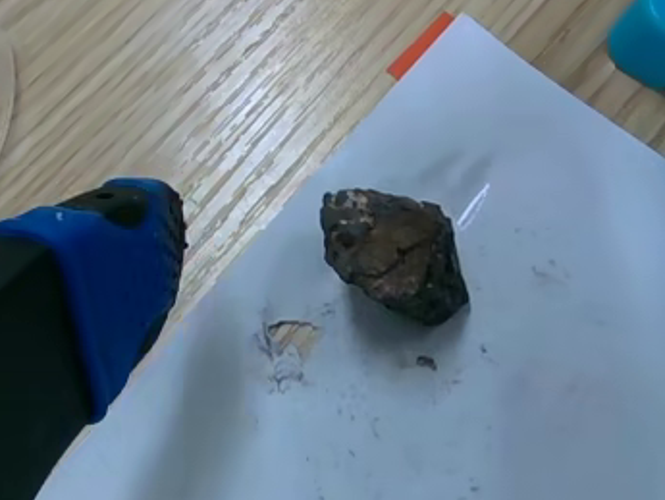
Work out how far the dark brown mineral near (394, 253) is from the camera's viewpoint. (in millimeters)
It's roughly 119 mm from the lens.
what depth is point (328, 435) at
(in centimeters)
I'd say 13.0 cm.
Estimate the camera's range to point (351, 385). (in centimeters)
Around 13.3 cm.
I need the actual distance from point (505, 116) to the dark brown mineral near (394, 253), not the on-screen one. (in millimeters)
Close to 45 mm.
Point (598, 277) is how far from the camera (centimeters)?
The depth is 13.5 cm.
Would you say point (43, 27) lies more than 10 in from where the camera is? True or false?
false
